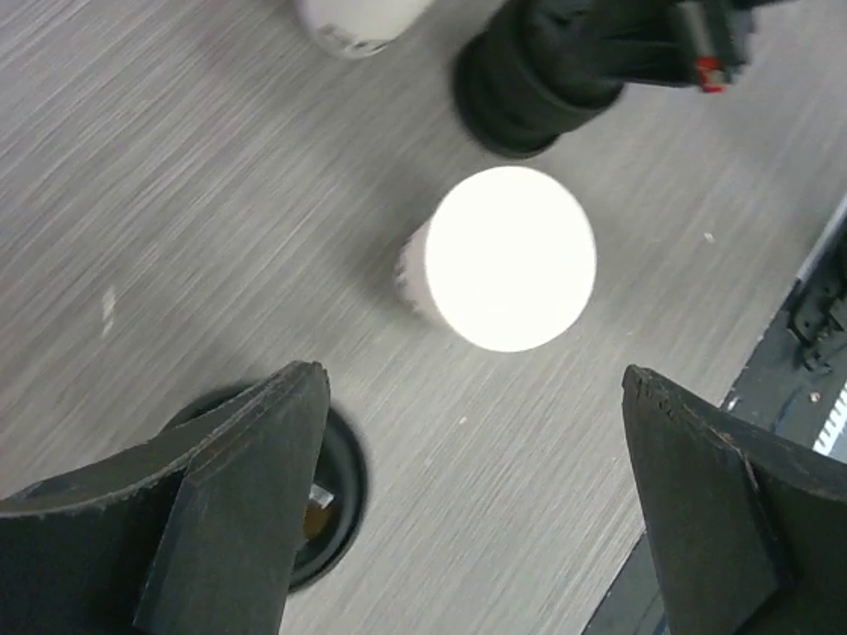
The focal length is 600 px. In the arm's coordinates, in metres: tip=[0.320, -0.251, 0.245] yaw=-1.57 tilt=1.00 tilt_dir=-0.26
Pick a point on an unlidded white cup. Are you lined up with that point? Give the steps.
Unlidded white cup: at (500, 269)
Going straight down, the gripper lands at: (335, 359)
Offset right in the image: about 0.060 m
Offset up in the image: about 0.045 m
Image right, in the arm's axes = (cos(yaw), sin(yaw)) = (cos(-1.57), sin(-1.57)) = (0.001, -1.000)
Image up, in the arm's axes = (-sin(yaw), cos(yaw)) = (1.000, 0.001)
Move = offset right * image right + offset up * image up = 0.060 * (0.001, -1.000) + 0.045 * (1.000, 0.001) = (0.045, -0.060) m
Target = tip + move = (0.320, -0.251) + (0.045, -0.060) = (0.365, -0.311) m
Length of the move = sqrt(0.045^2 + (-0.060)^2) = 0.075 m
Lined up (within 0.02 m)? 0.075 >= 0.02, so no
